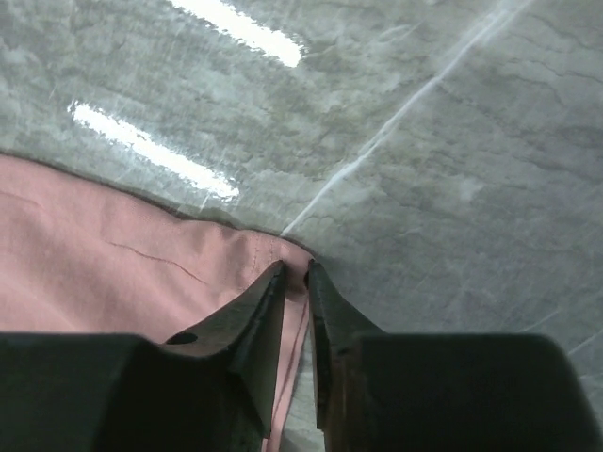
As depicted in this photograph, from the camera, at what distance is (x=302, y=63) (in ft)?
0.41

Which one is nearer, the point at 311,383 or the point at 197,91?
the point at 197,91

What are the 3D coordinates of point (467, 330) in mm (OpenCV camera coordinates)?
(65, 43, 150)

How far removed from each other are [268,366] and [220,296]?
0.06 metres

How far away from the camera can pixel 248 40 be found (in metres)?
0.12

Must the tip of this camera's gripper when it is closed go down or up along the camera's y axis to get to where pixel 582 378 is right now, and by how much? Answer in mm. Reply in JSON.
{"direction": "down", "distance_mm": 44}

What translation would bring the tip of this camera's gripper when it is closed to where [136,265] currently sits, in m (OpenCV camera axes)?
(-0.070, 0.000, 0.012)

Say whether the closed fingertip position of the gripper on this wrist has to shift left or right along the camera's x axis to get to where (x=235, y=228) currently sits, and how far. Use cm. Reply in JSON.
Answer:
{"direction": "left", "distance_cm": 2.5}

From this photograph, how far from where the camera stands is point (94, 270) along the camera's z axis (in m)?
0.17

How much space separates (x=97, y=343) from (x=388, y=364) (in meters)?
0.03

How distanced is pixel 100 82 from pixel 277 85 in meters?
0.07

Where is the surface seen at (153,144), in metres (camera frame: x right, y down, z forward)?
(-0.061, -0.031, 0.145)

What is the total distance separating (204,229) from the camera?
0.15 m

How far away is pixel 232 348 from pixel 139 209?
10.7 centimetres

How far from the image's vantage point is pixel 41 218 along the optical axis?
16.5 centimetres

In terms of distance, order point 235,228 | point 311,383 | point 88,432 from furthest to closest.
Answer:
point 311,383
point 235,228
point 88,432

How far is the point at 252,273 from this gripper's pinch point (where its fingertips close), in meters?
0.02

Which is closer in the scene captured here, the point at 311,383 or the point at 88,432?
the point at 88,432

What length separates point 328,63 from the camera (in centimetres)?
12.3

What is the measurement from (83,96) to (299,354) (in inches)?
5.45

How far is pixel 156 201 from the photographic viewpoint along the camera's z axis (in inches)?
6.04

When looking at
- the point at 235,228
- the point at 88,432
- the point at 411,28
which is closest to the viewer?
the point at 88,432

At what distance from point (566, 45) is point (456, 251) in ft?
0.24

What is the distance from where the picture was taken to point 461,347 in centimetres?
3.3

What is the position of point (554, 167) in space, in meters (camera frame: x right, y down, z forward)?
(0.082, -0.019, 0.123)

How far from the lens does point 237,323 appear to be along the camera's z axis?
84mm

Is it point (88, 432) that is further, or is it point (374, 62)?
point (374, 62)
